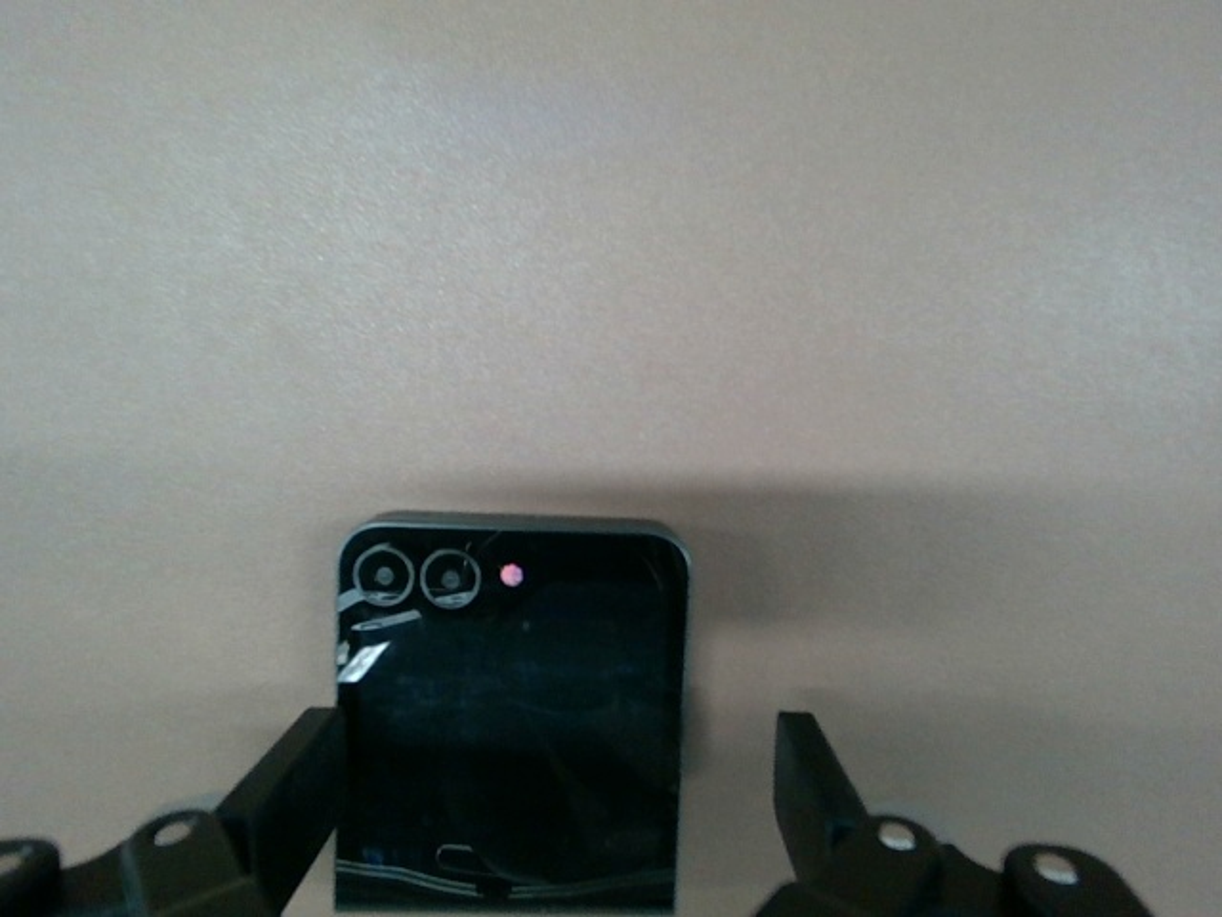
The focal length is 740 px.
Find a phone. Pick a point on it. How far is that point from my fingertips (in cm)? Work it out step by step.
Where the fingertips would meet: at (567, 730), depth ≈ 16.4 cm
Phone: at (510, 644), depth ≈ 14.7 cm
Ahead = object depth - fingertip depth = 14.7 - 16.4 = -1.7 cm
Right of the fingertips ≈ -1.0 cm
Down from the fingertips ≈ -2.3 cm
Distance = √(ahead² + right² + down²) = √((-1.7)² + (-1.0)² + (-2.3)²) = 3.0 cm
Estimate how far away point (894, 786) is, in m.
0.169
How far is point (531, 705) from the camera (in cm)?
14.8
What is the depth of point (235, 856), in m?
0.102
